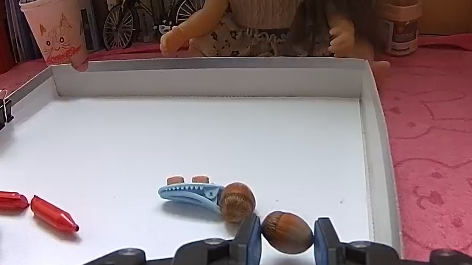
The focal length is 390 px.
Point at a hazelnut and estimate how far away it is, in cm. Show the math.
Position in the image: (237, 201)
Edges: (220, 203), (255, 203)
Span in the image = 255 - 220 = 35 px
Physical span ≈ 1.8 cm
Depth = focal length · physical span / span in the image = 390 · 1.8 / 35 = 20.1 cm
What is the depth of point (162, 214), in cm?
21.0
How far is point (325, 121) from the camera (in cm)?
28.8
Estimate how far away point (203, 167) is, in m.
0.247
